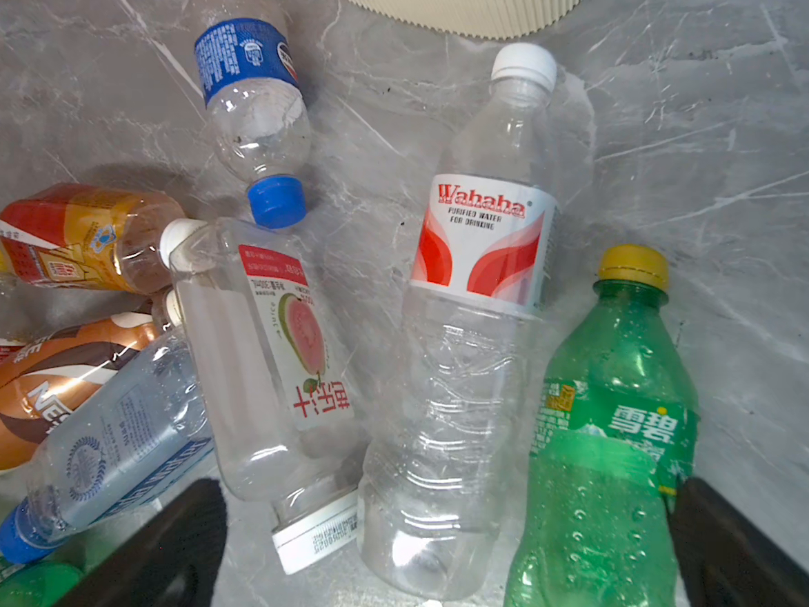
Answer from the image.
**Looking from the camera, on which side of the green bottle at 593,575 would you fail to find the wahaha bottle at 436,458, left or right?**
right

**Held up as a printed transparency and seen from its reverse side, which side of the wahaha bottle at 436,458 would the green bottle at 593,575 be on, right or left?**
left

